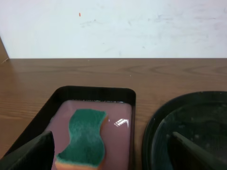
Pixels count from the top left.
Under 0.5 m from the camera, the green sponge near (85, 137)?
Yes
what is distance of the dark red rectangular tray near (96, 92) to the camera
0.368 m
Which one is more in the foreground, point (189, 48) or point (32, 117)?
Point (32, 117)
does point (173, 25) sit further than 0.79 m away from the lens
No
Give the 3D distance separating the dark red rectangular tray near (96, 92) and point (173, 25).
0.357 m
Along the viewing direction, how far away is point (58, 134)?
0.301 m
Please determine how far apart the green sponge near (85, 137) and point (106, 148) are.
0.044 m
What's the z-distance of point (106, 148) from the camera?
0.267 m
